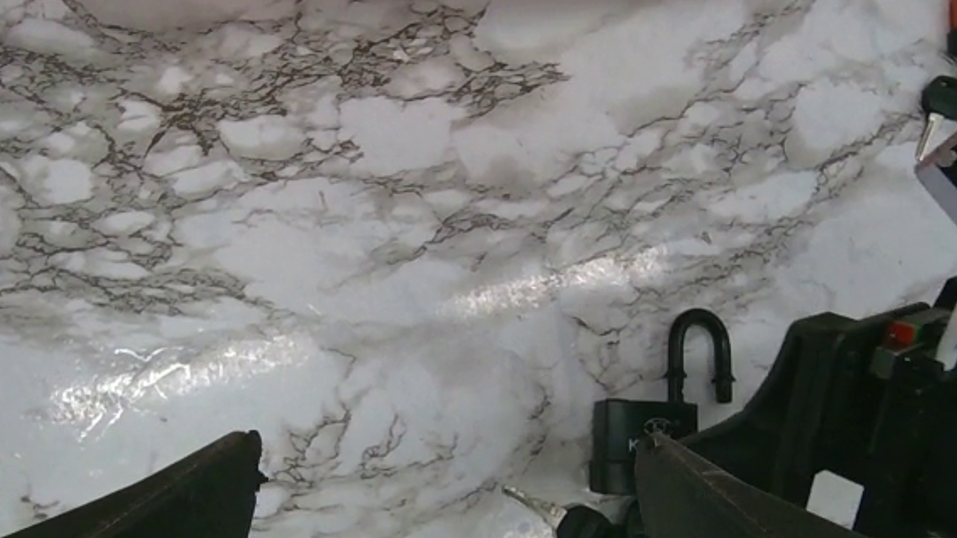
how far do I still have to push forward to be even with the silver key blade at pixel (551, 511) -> 8.1 centimeters
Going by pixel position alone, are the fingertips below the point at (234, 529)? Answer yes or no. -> no
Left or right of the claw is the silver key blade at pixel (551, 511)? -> right
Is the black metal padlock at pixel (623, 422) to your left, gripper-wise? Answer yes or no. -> no
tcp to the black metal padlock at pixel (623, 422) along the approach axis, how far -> 10.9 centimeters
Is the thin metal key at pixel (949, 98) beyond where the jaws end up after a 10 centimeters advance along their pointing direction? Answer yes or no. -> yes
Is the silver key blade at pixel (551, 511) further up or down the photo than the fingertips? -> down
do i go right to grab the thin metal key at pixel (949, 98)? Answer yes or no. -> yes
